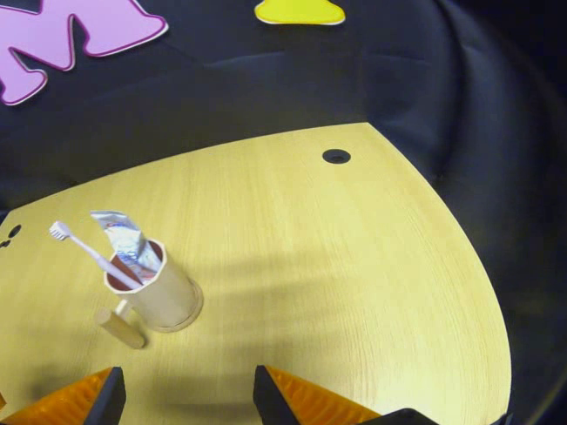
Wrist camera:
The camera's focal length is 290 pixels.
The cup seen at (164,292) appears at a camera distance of 262 millimetres.
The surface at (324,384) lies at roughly 232 millimetres from the camera.
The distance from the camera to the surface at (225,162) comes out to 571 millimetres.
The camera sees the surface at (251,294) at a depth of 326 millimetres.
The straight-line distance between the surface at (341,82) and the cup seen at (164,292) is 558 millimetres.
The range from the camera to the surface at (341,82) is 533 millimetres.
